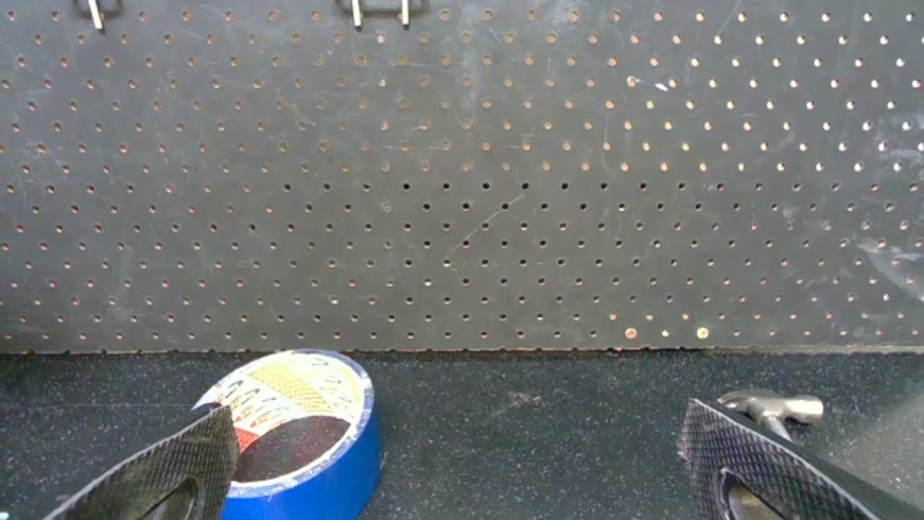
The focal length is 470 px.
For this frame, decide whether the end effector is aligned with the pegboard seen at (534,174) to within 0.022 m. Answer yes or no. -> No
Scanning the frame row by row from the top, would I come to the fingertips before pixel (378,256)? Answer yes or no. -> No
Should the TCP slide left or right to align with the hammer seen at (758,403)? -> Right
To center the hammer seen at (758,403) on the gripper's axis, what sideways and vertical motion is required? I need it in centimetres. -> 17 cm to the right / 13 cm down
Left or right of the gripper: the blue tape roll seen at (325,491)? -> Left
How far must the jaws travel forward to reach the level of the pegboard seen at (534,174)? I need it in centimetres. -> 22 cm
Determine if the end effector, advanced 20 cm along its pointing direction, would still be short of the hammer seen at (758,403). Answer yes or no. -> No
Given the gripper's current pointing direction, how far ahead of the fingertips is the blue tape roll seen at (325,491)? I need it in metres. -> 0.06 m
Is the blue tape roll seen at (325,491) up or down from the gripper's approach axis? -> Down
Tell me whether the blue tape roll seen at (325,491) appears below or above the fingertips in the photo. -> Below
